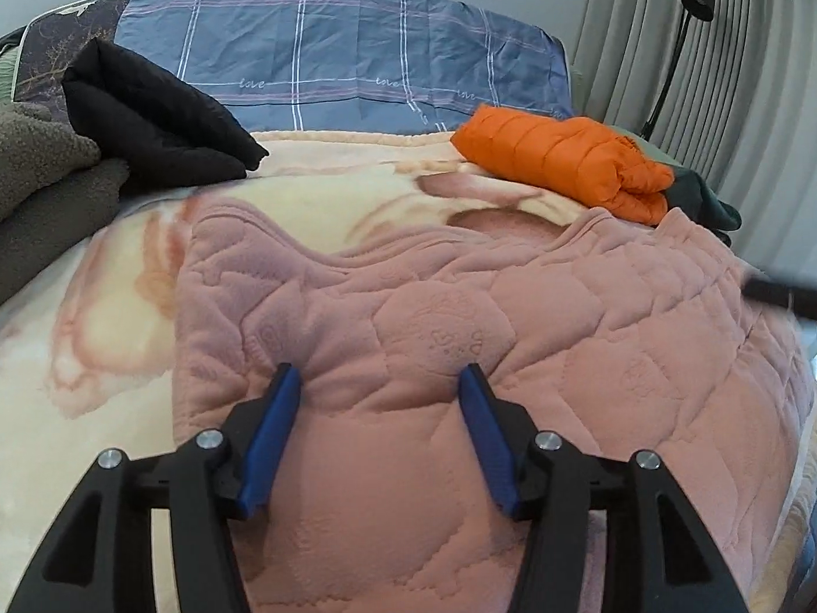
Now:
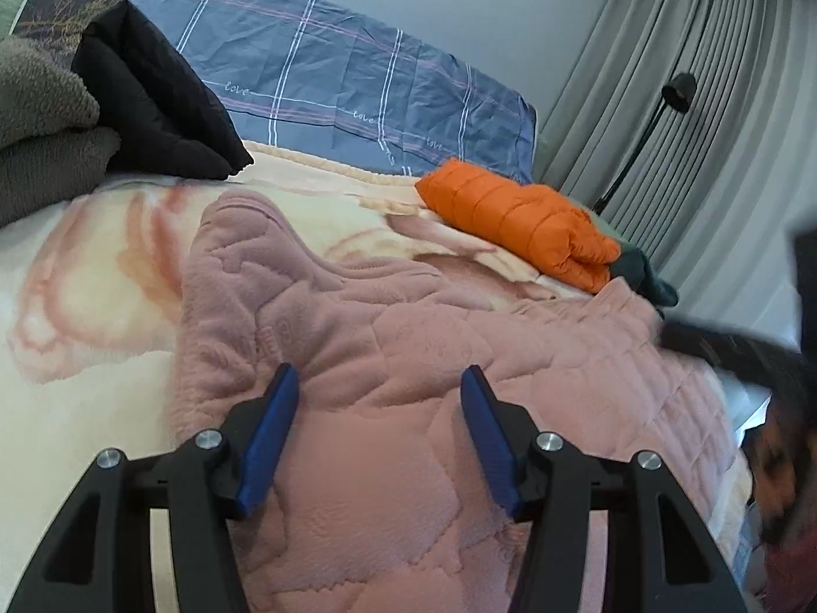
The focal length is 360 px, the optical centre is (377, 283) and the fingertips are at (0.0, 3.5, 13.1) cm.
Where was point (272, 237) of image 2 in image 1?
[251, 242]
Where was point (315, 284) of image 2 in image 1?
[308, 282]
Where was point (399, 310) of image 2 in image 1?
[407, 294]
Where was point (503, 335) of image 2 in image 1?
[541, 304]
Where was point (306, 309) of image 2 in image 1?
[293, 312]
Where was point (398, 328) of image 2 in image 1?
[401, 320]
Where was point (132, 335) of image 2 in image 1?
[152, 357]
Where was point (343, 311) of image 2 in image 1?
[339, 308]
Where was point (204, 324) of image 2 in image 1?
[191, 339]
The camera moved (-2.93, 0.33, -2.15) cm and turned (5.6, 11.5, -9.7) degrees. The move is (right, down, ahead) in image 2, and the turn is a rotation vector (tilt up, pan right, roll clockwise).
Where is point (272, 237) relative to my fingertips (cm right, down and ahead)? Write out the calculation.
Match in image 1: (251, 242)
Lens distortion: small
Corrected for the turn = (251, 242) rotated by (-5.6, -11.5, 9.7) degrees = (171, 246)
Shift in x = 171 - 272 = -101 px
Pixels from centre = 171 - 377 = -206 px
Depth = (focal length * move right - pixels from centre * move ahead) / shift = (360 * (-2.93) - (-206) * (-2.15)) / (-101) = (-1054.8 - 442.9) / (-101) = -1497.7 / (-101) = 14.8 cm
Right of the camera ~ -4.5 cm
Down from the camera ~ -2.0 cm
From the fingertips = (right, down, depth) - fingertips = (-4.5, -2.0, 14.8) - (0.0, 3.5, 13.1) = (-4.5, -5.5, 1.7) cm
Between the fingers? no
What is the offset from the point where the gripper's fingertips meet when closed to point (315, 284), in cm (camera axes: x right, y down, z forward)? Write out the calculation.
Match in image 1: (308, 282)
Lens distortion: small
Corrected for the turn = (308, 282) rotated by (-5.6, -11.5, 9.7) degrees = (227, 299)
Shift in x = 227 - 315 = -88 px
Pixels from centre = 227 - 377 = -150 px
Depth = (focal length * move right - pixels from centre * move ahead) / shift = (360 * (-2.93) - (-150) * (-2.15)) / (-88) = (-1054.8 - 322.5) / (-88) = -1377.3 / (-88) = 15.7 cm
Right of the camera = (x - centre x) * depth / focal length = (315 - 377) * 15.7 / 360 = -2.7 cm
Down from the camera = (y - centre y) * depth / focal length = (284 - 283) * 15.7 / 360 = 0.0 cm
From the fingertips = (right, down, depth) - fingertips = (-2.7, 0.0, 15.7) - (0.0, 3.5, 13.1) = (-2.7, -3.5, 2.6) cm
Between the fingers? no
